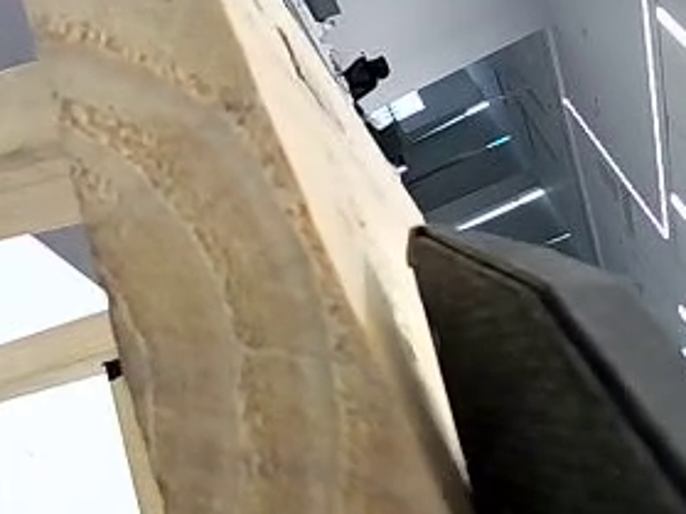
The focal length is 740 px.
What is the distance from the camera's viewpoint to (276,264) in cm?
7.7

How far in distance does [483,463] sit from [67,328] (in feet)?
0.765

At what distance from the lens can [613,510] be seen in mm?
62

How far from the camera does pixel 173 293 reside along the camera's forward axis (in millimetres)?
79

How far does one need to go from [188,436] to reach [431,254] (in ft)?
0.128

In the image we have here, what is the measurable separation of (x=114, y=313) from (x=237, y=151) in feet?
0.076

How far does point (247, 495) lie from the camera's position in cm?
7.0

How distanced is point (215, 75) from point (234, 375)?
37 millimetres

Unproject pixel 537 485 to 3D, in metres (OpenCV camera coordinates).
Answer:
(0.017, 0.020, 0.071)

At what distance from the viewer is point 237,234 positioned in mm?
80

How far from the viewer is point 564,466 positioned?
0.222 ft

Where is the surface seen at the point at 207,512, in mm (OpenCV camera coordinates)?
(-13, 24, 71)

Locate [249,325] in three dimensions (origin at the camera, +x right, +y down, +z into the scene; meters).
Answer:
(-0.010, 0.007, 0.076)

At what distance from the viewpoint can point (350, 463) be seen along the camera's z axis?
68mm

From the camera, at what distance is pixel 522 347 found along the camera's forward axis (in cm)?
7.4

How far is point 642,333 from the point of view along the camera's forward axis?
0.069 metres
